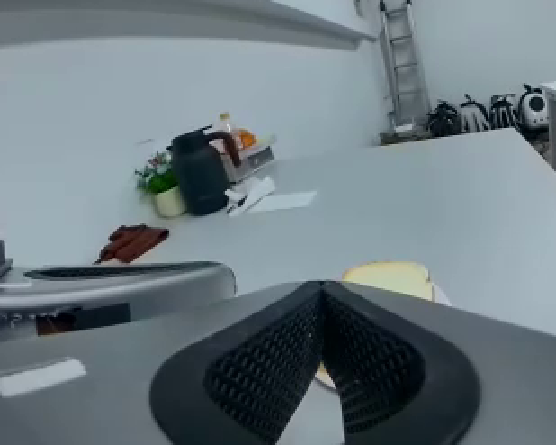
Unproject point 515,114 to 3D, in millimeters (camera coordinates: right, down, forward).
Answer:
(2419, -961, 1979)

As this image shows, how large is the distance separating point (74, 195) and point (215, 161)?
0.366 m

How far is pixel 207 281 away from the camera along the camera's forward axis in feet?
0.411

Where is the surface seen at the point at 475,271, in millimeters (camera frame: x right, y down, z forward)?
(212, 66, 261)

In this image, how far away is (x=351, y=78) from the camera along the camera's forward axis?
210.2 centimetres

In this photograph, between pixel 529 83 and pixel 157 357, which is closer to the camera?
pixel 157 357

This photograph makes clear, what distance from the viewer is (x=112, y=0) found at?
59.0 centimetres

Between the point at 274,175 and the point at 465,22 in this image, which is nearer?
the point at 274,175

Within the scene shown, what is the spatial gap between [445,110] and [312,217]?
2605 mm

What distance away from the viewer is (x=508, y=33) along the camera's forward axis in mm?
1777

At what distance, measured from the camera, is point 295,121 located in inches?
55.43

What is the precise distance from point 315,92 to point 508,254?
1587 mm

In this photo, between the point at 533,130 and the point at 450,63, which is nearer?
the point at 533,130

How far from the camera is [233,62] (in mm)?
1018

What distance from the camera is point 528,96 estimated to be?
1802 millimetres

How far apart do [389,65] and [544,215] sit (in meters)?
3.145

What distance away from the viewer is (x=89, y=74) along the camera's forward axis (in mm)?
600
